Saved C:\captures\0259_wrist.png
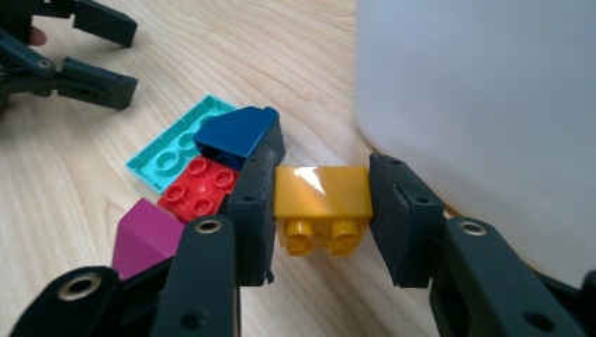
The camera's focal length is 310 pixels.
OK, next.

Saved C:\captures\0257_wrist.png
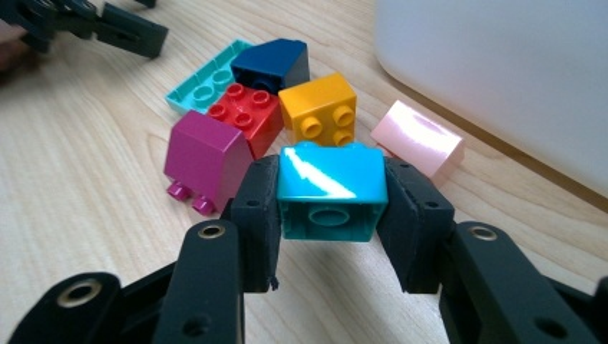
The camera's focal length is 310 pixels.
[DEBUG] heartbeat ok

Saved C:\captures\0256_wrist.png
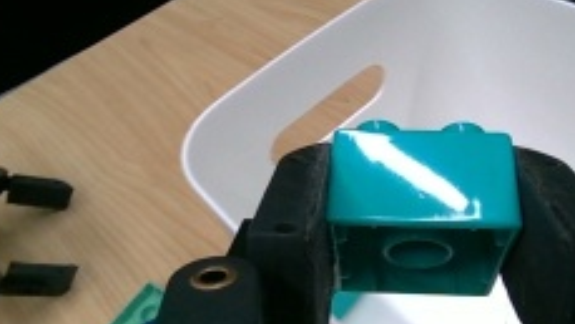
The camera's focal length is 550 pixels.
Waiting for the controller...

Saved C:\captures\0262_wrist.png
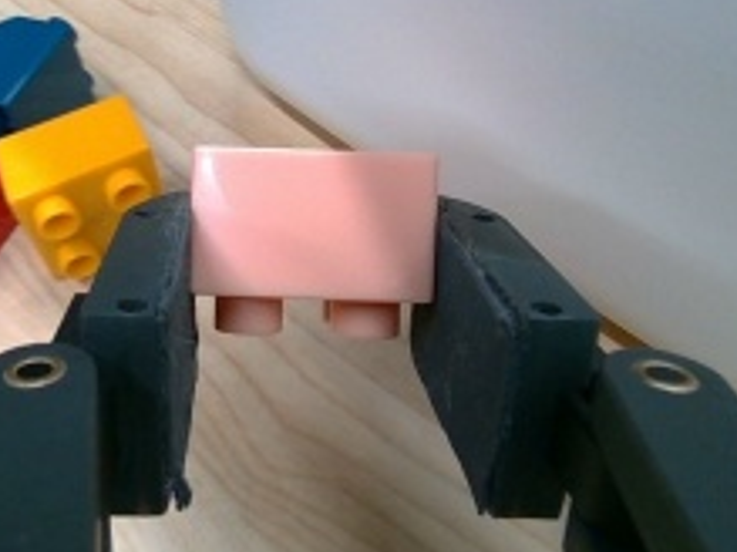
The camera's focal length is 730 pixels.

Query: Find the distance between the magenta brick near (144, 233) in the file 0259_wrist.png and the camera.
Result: About 11.6 centimetres from the camera.
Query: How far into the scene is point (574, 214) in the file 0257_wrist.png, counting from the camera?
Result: The camera is 13.1 centimetres from point (574, 214) in the file 0257_wrist.png.
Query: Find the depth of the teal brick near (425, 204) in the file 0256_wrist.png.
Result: The camera is 9.2 centimetres from the teal brick near (425, 204) in the file 0256_wrist.png.
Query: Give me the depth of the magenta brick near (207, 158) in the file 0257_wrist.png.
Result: 13.2 centimetres.
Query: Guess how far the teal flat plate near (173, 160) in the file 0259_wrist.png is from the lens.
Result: Around 16.9 centimetres.
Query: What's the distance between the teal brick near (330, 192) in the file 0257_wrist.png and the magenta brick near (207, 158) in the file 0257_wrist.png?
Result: Straight line: 6.5 centimetres.
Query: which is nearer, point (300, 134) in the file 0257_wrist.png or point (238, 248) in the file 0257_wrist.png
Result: Point (238, 248) in the file 0257_wrist.png is in front.
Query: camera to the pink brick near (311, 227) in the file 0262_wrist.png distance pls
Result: Approximately 9.6 centimetres.
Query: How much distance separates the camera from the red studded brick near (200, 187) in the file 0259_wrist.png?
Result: It's roughly 14.0 centimetres from the lens.
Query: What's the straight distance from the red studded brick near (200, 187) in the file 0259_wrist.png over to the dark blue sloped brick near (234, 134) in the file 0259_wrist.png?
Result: I get 2.9 centimetres.
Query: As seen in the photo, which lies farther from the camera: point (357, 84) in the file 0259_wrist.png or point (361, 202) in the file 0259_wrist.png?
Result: It would be point (357, 84) in the file 0259_wrist.png.
